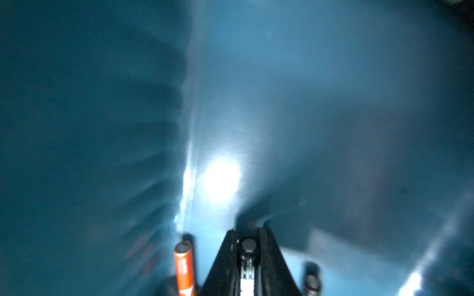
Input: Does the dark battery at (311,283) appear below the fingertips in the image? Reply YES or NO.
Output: YES.
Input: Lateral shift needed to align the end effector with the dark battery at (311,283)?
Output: Right 34 mm.
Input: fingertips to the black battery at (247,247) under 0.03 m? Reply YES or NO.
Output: YES.
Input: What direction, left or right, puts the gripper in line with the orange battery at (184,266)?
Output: Left.
